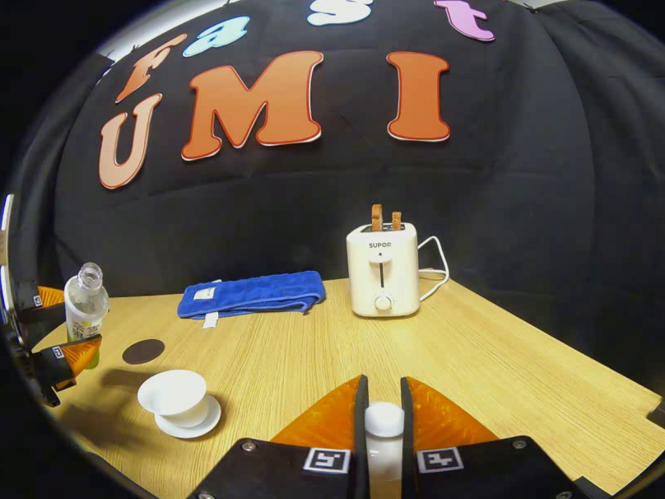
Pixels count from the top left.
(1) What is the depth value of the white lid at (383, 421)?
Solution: 93 millimeters.
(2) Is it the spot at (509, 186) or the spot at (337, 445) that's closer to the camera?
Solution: The spot at (337, 445).
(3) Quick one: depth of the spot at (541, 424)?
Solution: 135 millimeters.
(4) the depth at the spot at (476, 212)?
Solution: 712 millimeters.
